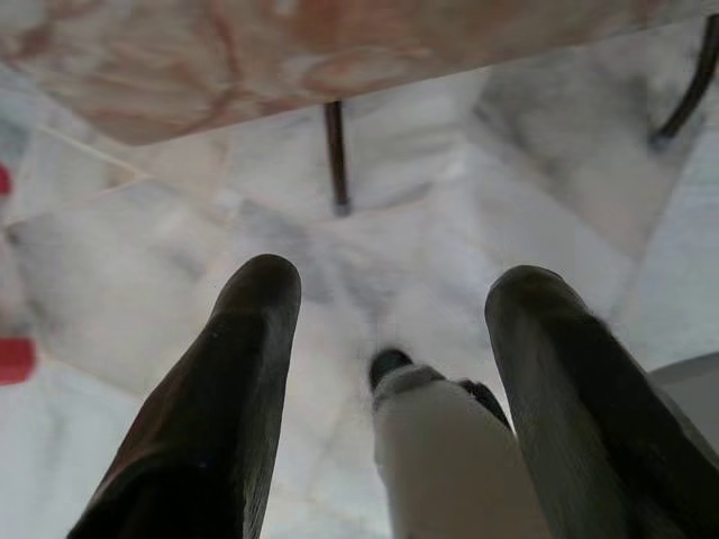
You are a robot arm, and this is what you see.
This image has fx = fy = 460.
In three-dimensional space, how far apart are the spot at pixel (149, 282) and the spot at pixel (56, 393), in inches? 8.4
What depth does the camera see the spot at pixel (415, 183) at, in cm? 67.1
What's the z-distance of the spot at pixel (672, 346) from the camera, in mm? 642
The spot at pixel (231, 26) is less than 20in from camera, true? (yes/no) Yes.
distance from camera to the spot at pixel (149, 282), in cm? 67.8
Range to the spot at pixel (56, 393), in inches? 26.5
